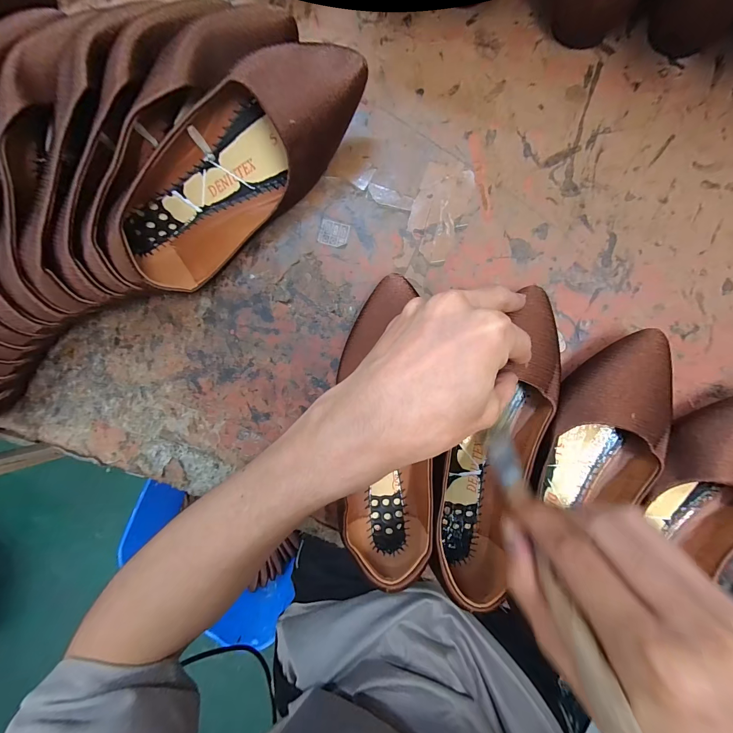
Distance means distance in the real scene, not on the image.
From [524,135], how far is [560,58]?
0.216ft

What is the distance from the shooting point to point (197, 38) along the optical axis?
21.0cm

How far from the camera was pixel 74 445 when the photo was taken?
31.6 cm

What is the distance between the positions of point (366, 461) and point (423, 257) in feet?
0.641

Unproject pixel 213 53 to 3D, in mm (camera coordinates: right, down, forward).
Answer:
(-105, -215, 218)

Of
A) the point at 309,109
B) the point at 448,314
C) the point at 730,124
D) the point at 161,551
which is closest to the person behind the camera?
the point at 448,314

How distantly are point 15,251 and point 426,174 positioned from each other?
0.322m

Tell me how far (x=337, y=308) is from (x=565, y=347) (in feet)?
0.658

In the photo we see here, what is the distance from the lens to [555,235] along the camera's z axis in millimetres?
270

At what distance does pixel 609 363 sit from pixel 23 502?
174.7 centimetres

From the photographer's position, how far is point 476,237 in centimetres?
27.6

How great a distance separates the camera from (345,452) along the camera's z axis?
157 mm

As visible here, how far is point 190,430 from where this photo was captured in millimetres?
305

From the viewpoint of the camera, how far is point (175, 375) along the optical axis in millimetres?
305

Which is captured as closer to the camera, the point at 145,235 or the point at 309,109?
the point at 309,109

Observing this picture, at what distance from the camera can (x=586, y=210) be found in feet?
0.875

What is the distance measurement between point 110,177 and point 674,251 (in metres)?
0.433

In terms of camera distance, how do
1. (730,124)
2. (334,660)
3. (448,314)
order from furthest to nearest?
(334,660) > (730,124) > (448,314)

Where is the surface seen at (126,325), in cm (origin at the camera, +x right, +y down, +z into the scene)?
(-23.3, -4.0, 30.9)

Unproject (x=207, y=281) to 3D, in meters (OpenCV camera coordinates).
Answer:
(-0.145, -0.077, 0.290)

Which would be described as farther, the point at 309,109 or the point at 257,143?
the point at 257,143

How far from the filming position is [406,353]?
0.166m
